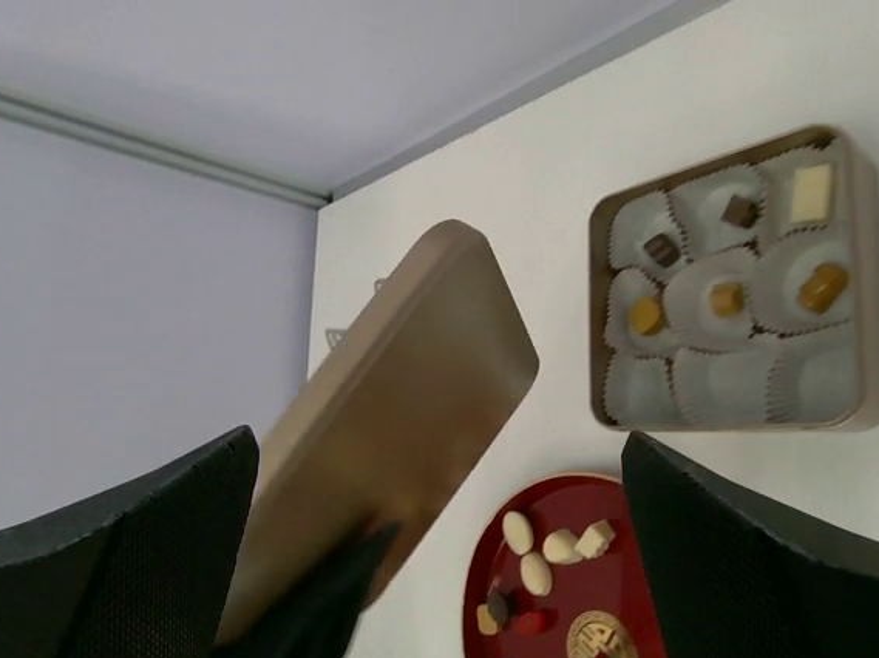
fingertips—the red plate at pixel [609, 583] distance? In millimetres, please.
404 millimetres
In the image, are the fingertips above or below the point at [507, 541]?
Above
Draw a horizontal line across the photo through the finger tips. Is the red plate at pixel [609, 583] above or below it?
Below
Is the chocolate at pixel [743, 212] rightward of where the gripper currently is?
Yes
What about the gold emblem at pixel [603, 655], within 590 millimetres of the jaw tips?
Yes
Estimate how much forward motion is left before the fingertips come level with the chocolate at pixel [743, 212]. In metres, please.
0.275 metres
